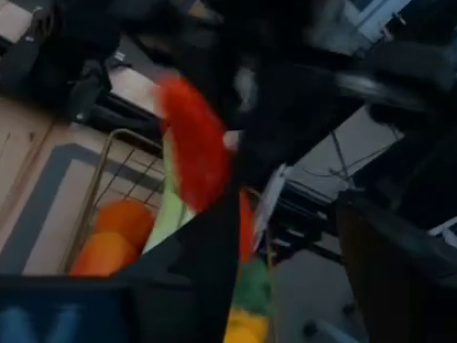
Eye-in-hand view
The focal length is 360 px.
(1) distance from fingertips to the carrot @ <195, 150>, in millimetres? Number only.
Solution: 82
